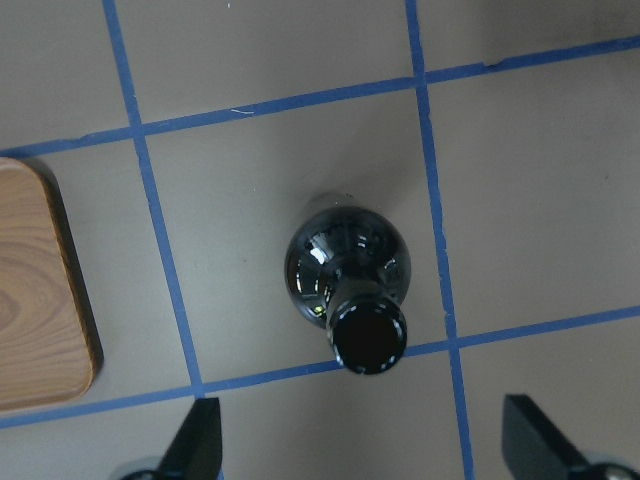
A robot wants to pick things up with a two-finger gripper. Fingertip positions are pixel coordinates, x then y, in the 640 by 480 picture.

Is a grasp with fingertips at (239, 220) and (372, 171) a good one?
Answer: No

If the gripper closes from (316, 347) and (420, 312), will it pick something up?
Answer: Yes

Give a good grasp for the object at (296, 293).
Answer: [[303, 333], [419, 285]]

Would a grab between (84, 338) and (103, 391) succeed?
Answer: No

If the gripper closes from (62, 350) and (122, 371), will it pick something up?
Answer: Yes

